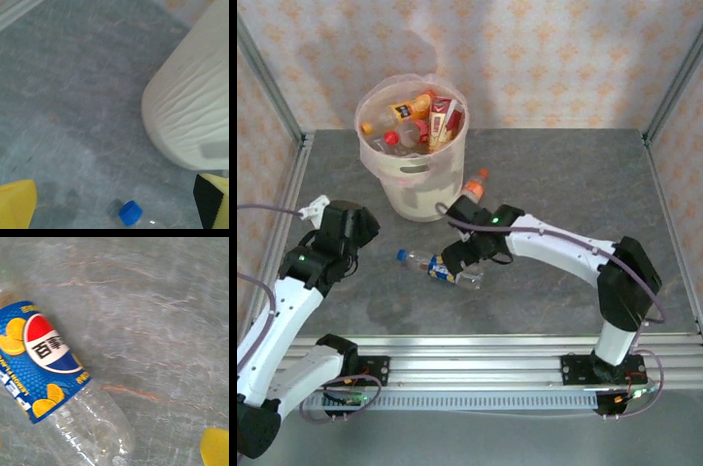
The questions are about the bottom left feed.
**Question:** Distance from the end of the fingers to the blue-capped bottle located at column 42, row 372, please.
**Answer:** 3 in

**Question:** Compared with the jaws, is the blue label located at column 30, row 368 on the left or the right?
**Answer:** left

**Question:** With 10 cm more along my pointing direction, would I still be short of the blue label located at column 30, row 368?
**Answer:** no

